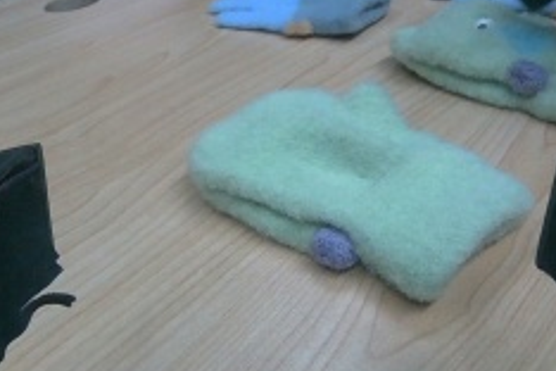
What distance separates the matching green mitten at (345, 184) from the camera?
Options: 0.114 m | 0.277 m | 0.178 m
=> 0.178 m
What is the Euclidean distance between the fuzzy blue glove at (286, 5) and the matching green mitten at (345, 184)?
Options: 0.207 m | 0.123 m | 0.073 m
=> 0.207 m
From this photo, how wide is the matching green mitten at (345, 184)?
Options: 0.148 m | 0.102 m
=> 0.102 m
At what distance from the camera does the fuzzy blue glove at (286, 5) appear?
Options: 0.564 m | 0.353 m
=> 0.353 m
